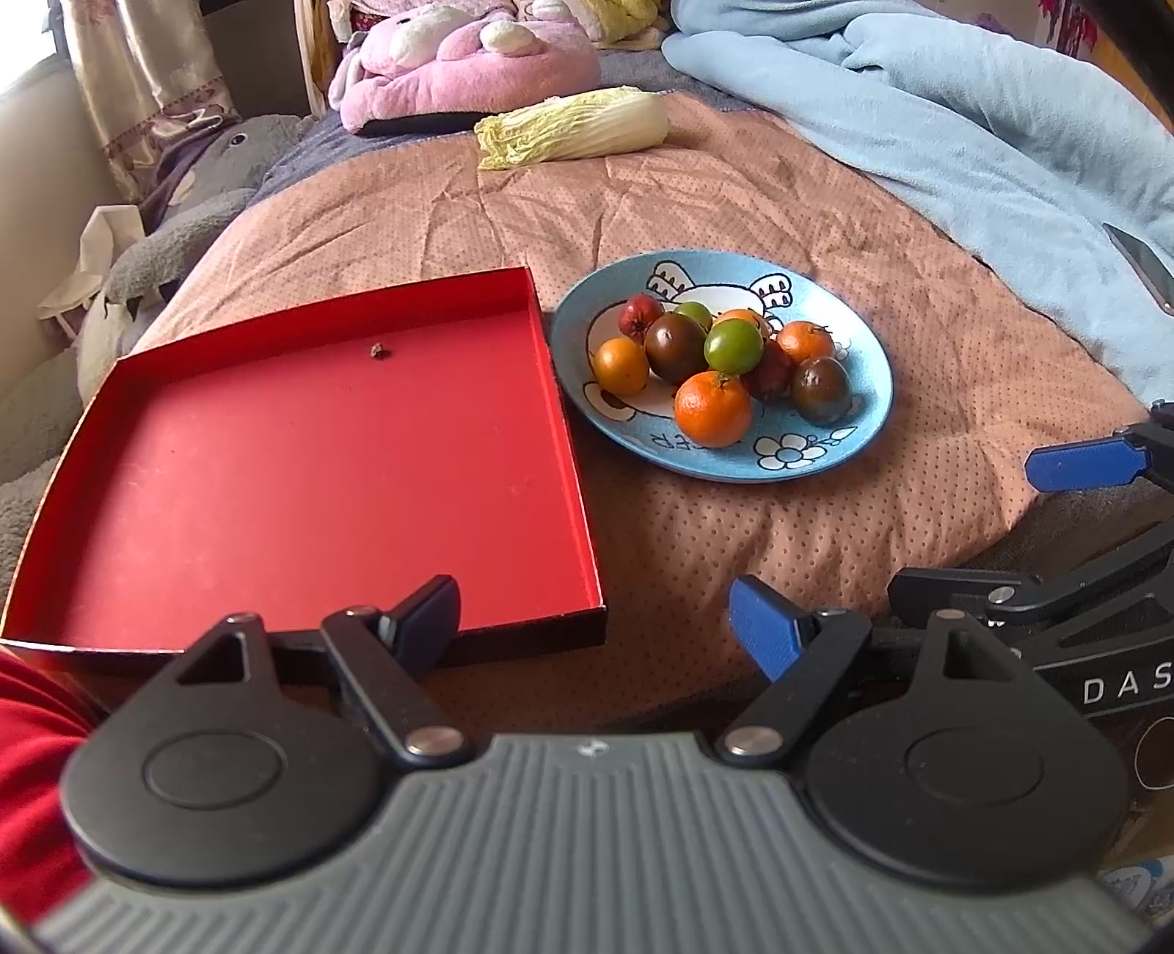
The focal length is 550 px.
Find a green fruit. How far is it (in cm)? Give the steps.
Position in the image: (731, 348)
Opposite edges: (734, 318), (734, 376)
Size in pixels = 376 - 318 = 58 px
Physical size ≈ 3.1 cm
Depth = focal length · physical size / size in pixels = 550 · 3.1 / 58 = 29.4 cm
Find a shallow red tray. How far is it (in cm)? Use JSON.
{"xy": [308, 470], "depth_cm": 26.7}
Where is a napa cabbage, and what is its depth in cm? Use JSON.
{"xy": [572, 131], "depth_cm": 50.0}
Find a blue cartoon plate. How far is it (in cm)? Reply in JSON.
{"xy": [869, 411], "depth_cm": 27.7}
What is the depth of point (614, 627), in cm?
21.4
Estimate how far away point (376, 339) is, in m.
0.339
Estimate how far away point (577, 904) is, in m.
0.037
